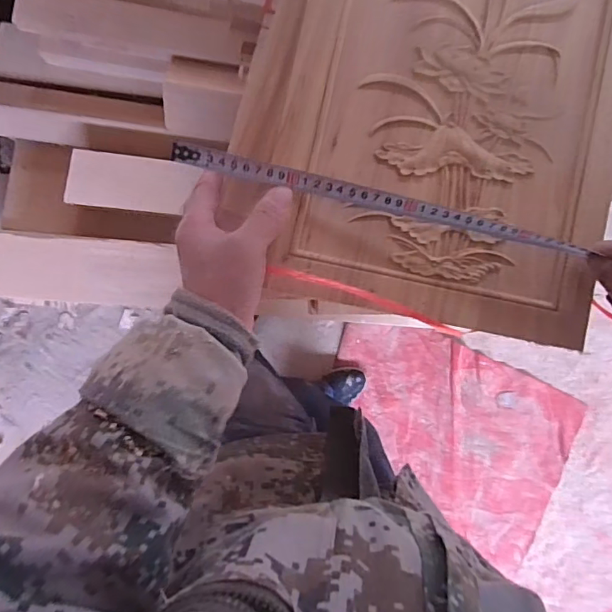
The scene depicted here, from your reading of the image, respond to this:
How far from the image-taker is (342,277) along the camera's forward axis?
406 mm

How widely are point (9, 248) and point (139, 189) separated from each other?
0.250 metres

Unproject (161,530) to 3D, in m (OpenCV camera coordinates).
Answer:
(-0.084, 0.130, 0.313)

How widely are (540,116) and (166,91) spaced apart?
2.473ft

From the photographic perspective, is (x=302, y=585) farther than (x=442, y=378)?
No

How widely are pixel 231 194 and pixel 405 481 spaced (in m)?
0.399

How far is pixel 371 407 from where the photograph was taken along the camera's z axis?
1.396m

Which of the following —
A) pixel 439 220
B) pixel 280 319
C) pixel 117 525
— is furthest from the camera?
pixel 280 319

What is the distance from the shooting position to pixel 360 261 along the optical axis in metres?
0.410

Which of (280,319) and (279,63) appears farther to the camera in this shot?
(280,319)

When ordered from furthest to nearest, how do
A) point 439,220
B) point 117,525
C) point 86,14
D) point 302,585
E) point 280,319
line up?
point 280,319 → point 86,14 → point 439,220 → point 117,525 → point 302,585

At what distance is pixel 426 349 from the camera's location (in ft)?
4.620

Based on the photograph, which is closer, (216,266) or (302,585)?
(302,585)

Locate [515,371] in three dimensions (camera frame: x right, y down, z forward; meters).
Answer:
(0.614, 0.184, 1.426)

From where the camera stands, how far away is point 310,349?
54.45 inches

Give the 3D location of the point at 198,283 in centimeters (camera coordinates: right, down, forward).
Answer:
(-7.7, -1.8, 35.5)

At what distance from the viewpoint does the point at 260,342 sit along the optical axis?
1350 millimetres

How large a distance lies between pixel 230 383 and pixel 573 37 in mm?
419

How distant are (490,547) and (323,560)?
1.399 m

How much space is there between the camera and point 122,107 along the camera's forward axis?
1035 mm

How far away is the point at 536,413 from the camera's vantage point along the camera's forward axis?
1451 mm

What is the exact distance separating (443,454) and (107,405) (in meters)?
1.279

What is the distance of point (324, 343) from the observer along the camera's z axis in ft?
4.545
